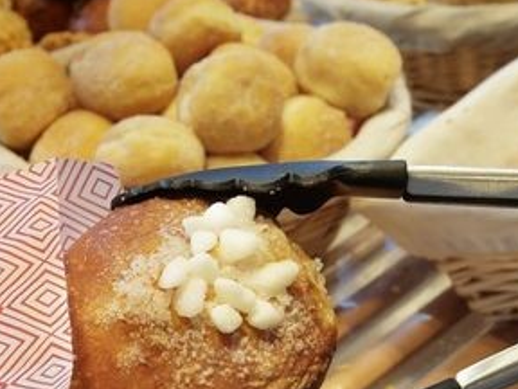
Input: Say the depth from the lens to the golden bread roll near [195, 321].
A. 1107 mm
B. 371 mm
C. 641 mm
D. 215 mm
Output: C. 641 mm
